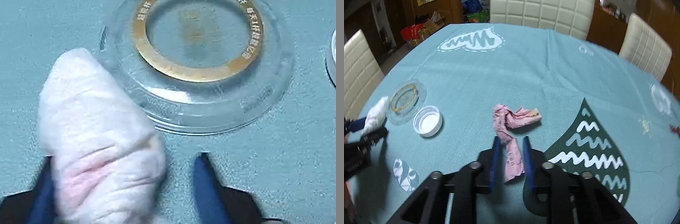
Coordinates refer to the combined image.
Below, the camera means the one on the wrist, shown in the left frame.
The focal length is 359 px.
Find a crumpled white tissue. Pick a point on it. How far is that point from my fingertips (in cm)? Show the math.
Where the fingertips would meet: pixel (126, 165), depth ~ 13.1 cm
Crumpled white tissue: pixel (104, 166), depth ~ 10.8 cm
Ahead = object depth - fingertip depth = 10.8 - 13.1 = -2.3 cm
Right of the fingertips ~ -0.7 cm
Down from the fingertips ~ -0.6 cm
Distance = sqrt(ahead**2 + right**2 + down**2) = sqrt((-2.3)**2 + (-0.7)**2 + (-0.6)**2) = 2.5 cm
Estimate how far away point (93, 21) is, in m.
0.170
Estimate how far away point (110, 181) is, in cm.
10.4
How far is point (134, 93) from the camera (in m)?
0.146
